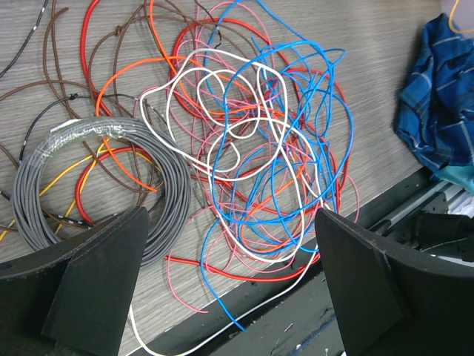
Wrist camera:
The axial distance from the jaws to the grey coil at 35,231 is 0.012m.
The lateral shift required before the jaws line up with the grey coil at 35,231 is 0.126m left.
